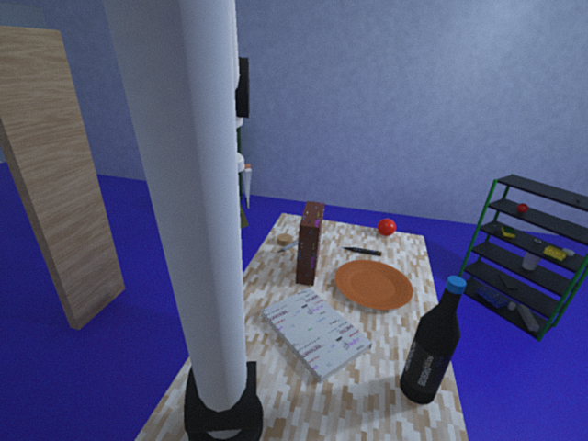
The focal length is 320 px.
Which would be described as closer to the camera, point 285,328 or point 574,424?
point 285,328

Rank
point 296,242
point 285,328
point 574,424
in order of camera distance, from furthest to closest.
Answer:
point 574,424 > point 296,242 > point 285,328

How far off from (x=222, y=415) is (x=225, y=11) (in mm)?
551

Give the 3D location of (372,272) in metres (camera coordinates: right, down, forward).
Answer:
(0.264, 0.174, 1.065)

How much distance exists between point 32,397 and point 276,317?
4.580 ft

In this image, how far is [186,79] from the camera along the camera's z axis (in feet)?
0.693

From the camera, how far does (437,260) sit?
8.510 feet

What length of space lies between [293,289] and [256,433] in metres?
0.440

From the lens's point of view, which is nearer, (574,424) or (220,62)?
(220,62)

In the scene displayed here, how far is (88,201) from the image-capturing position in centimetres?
169.9

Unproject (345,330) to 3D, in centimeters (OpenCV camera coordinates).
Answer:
(13.3, 28.2, 81.3)

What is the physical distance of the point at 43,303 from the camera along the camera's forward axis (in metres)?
1.944

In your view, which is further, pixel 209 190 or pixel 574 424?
pixel 574 424

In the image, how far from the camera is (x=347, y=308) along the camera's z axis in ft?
3.000

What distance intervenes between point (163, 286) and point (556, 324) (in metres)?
2.539

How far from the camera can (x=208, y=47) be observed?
0.684ft

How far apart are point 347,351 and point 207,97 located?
690 mm

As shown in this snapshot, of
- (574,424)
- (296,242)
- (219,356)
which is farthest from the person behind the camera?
(574,424)

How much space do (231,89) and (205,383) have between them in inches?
16.15

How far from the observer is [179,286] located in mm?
338

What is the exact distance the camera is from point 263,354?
0.761m

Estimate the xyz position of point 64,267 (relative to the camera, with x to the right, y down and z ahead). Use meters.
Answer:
(-1.173, 0.242, 1.622)

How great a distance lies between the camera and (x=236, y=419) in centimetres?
51.9
